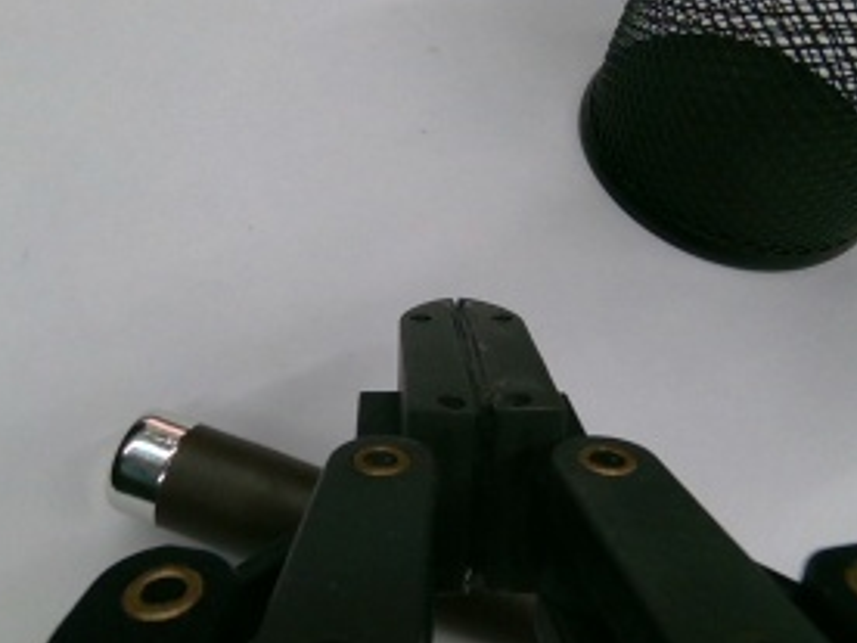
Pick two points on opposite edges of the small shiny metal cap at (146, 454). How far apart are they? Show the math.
Physical size ≈ 1.7 cm
Endpoints: (125, 512), (160, 419)
Size in the image = √((160 − 125)² + (512 − 419)²) = 99 px
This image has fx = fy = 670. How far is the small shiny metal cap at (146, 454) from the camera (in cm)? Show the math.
Depth = focal length × physical size / size in the image = 670 × 1.7 / 99 = 11.5 cm
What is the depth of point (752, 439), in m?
0.144
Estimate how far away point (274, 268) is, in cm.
15.2
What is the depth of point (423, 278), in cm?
15.5
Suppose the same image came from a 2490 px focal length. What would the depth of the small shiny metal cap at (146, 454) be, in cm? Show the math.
Depth = focal length × physical size / size in the image = 2490 × 1.7 / 99 = 42.8 cm
